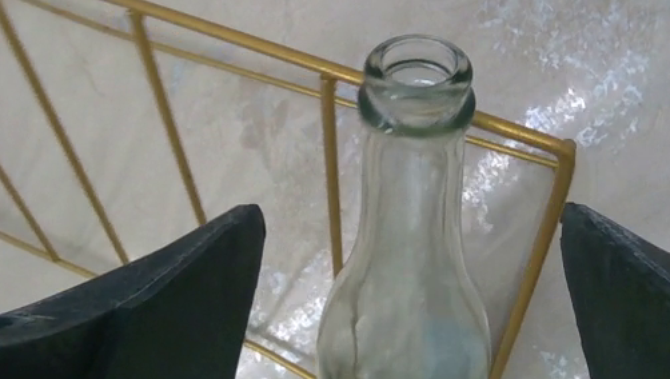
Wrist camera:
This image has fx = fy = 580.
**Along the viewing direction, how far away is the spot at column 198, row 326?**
10.8 centimetres, roughly.

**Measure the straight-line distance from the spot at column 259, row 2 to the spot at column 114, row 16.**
Estimated: 13.2 centimetres.

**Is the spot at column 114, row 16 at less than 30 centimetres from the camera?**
no

